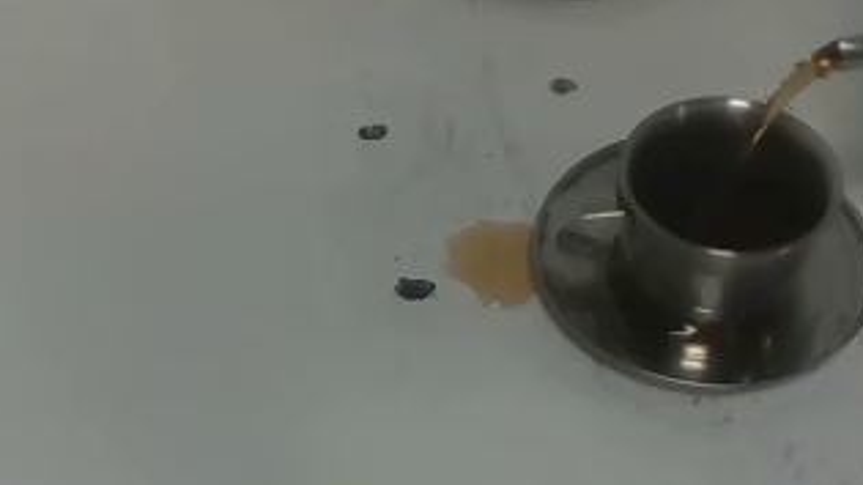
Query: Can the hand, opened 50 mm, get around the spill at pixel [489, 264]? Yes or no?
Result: Yes
